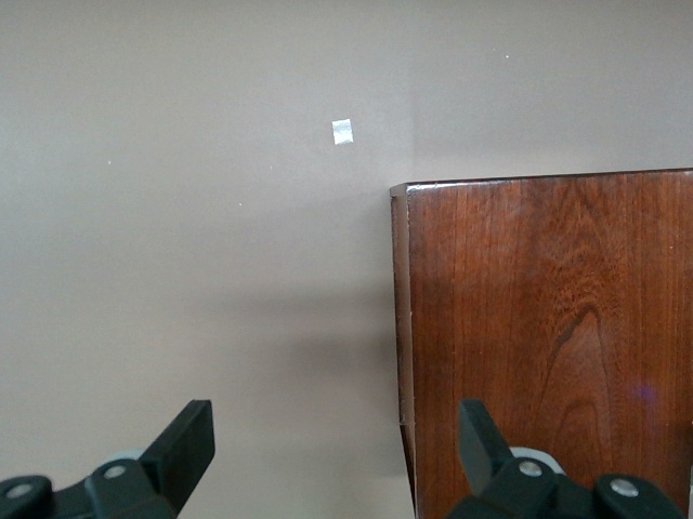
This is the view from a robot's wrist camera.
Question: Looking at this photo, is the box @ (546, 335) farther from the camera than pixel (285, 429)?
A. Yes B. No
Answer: B

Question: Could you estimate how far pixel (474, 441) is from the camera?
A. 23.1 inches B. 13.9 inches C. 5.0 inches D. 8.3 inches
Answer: C

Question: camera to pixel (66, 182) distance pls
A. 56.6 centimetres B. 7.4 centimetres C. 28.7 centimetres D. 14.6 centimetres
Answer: A

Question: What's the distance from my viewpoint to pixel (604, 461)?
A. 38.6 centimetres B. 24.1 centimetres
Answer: A

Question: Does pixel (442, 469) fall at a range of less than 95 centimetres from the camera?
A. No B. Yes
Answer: B

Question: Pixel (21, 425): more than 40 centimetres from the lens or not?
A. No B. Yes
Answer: B

